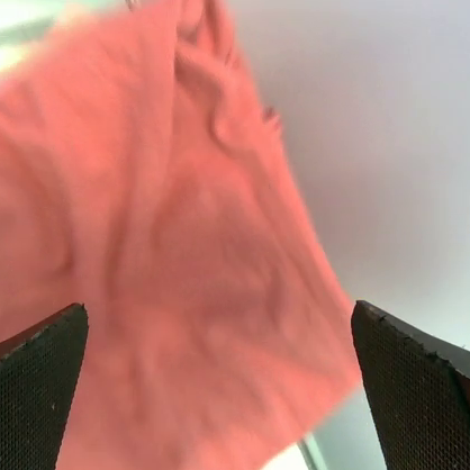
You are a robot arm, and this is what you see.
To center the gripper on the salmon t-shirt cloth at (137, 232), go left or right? Left
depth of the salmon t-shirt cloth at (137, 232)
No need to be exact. 21 cm
